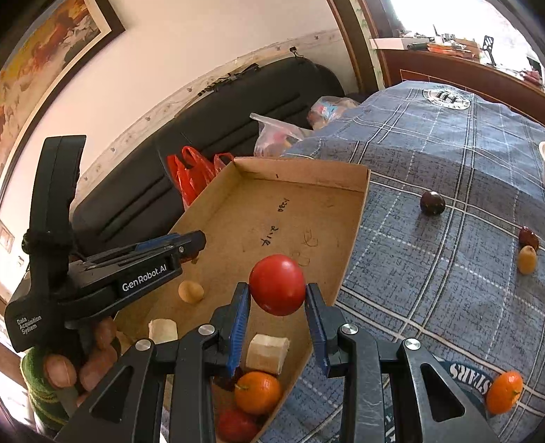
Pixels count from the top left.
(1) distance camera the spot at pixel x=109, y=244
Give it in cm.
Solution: around 103.3 cm
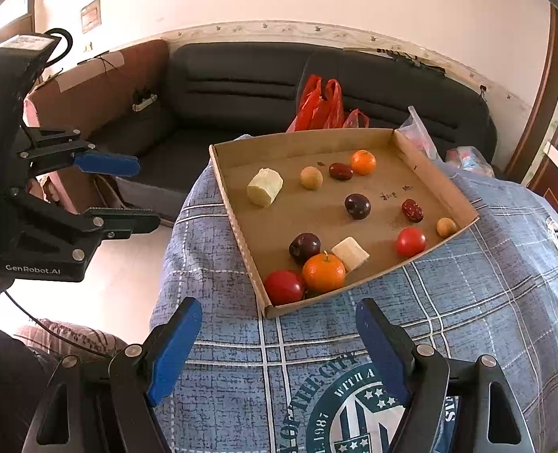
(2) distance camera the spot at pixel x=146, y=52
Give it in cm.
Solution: around 102.6 cm
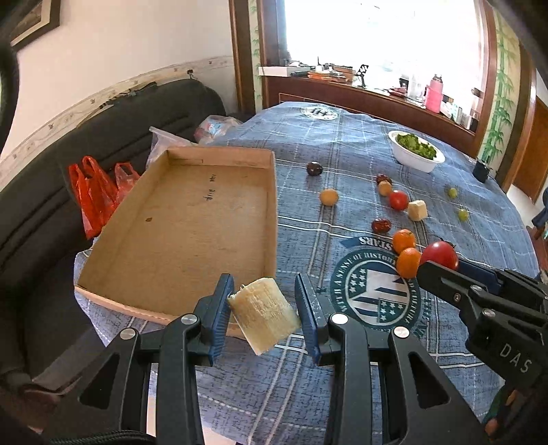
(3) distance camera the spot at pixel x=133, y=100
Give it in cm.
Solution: around 84.8 cm
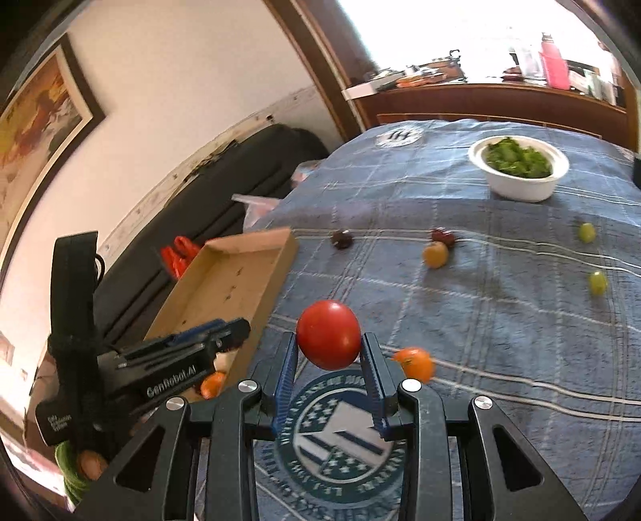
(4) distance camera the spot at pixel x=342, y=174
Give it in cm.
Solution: around 49.2 cm
